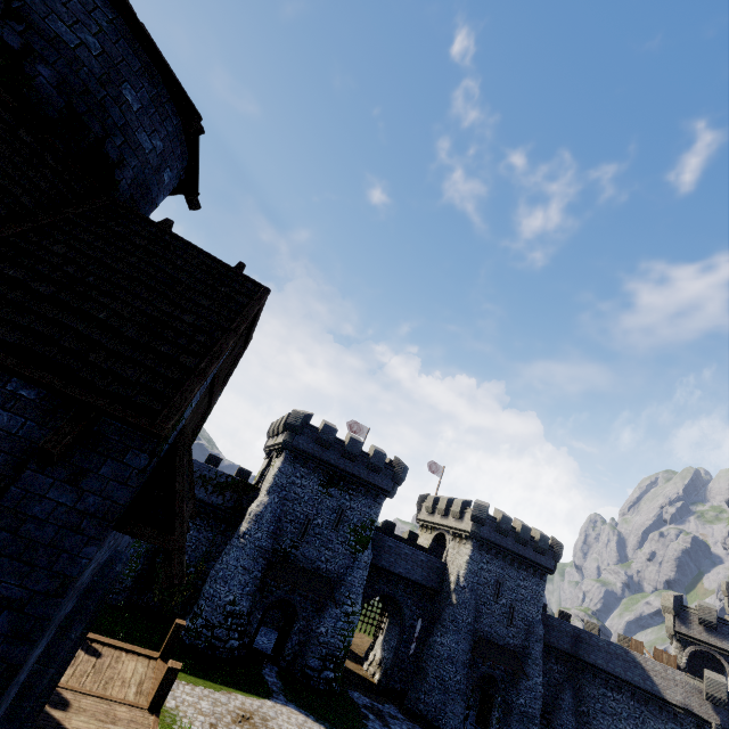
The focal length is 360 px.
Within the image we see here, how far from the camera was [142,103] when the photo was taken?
22.6ft

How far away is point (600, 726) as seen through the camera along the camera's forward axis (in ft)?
110

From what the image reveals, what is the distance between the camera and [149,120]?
711 cm

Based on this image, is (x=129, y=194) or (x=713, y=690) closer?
(x=129, y=194)

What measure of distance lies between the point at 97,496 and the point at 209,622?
2682cm

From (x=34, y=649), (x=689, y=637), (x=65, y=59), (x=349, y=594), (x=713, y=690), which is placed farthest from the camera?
(x=689, y=637)

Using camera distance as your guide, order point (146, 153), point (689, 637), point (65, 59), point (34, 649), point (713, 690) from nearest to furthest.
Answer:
1. point (34, 649)
2. point (65, 59)
3. point (146, 153)
4. point (713, 690)
5. point (689, 637)

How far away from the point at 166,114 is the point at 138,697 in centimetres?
1435

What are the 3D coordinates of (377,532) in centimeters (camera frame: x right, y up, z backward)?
(122, -1567, -3400)

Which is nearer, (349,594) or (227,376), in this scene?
(227,376)

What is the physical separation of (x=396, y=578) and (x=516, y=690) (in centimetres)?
1382

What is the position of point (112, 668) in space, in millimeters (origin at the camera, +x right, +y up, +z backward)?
(-7252, -8725, -10477)

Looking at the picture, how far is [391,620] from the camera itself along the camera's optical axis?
35.1 meters

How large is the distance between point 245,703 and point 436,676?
1778cm

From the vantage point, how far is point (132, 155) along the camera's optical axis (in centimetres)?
702

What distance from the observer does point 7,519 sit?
3.55 meters

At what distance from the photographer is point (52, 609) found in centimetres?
354

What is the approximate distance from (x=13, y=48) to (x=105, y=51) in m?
1.33

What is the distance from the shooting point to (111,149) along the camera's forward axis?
6.60 m

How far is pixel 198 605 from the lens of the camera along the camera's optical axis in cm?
2519

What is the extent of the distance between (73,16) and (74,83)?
3.33ft

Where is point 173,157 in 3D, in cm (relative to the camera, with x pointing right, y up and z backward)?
(-424, 460, -810)

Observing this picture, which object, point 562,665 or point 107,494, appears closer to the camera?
point 107,494
